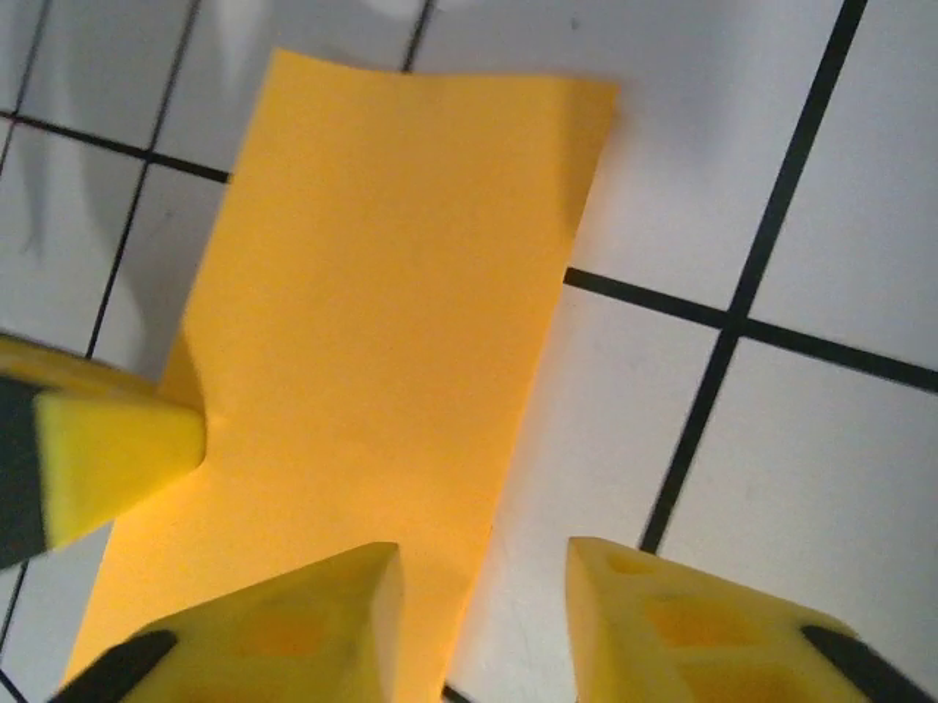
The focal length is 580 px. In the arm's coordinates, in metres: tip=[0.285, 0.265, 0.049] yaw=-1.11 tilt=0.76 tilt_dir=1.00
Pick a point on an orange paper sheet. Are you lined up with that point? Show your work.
Orange paper sheet: pixel (373, 300)
Where the gripper would land if lowered straight down: (555, 540)
Gap right in the image ≈ -0.046 m
Gap up in the image ≈ 0.060 m
Image right, in the arm's axes = (cos(yaw), sin(yaw)) = (cos(-1.11), sin(-1.11)) = (0.445, -0.896)
Image up, in the arm's axes = (-sin(yaw), cos(yaw)) = (0.896, 0.445)
Move = gap right · image right + gap up · image up = -0.046 · (0.445, -0.896) + 0.060 · (0.896, 0.445) = (0.033, 0.068) m
New position = tip + move = (0.285, 0.265) + (0.033, 0.068) = (0.318, 0.333) m
Length of the move = √(0.033² + 0.068²) = 0.076 m
Lined up (within 0.02 m)? 0.076 ≥ 0.02, so no
